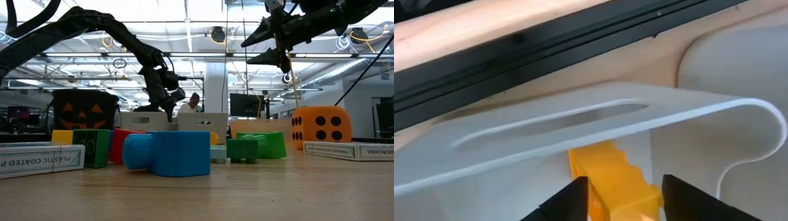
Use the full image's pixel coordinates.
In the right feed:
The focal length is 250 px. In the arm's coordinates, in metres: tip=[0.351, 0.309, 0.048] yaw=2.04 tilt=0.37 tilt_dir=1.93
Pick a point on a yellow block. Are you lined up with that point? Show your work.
Yellow block: at (614, 195)
Where the gripper would land: (623, 183)
Error right in the image ≈ -0.009 m
Error up in the image ≈ 0.002 m
Image right, in the arm's axes = (cos(yaw), sin(yaw)) = (cos(2.04), sin(2.04)) = (-0.452, 0.892)
Image up, in the arm's axes = (-sin(yaw), cos(yaw)) = (-0.892, -0.452)
Move = error right · image right + error up · image up = -0.009 · (-0.452, 0.892) + 0.002 · (-0.892, -0.452) = (0.002, -0.009) m
New position = tip + move = (0.351, 0.309) + (0.002, -0.009) = (0.353, 0.300) m
Length of the move = √(0.002² + (-0.009)²) = 0.009 m
Lined up (within 0.02 m)? 0.009 < 0.02, so yes
